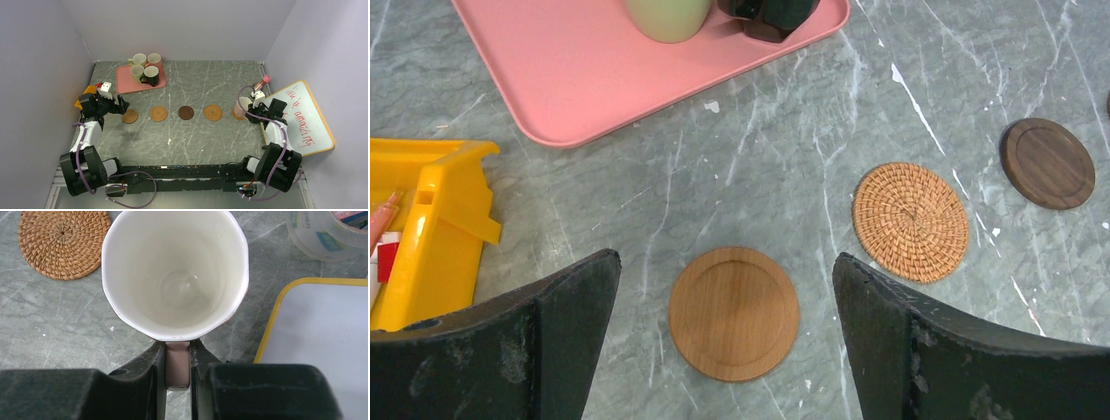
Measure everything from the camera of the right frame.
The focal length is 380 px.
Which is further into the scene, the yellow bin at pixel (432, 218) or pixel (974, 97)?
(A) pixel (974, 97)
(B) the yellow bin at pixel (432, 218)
A
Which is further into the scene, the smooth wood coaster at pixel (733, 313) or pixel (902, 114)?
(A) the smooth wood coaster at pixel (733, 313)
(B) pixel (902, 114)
B
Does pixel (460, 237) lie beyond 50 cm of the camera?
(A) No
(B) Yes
A
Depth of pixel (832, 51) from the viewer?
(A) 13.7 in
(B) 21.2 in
A
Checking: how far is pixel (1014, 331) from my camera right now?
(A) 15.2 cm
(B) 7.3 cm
B
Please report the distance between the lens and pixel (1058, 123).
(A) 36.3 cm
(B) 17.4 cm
A
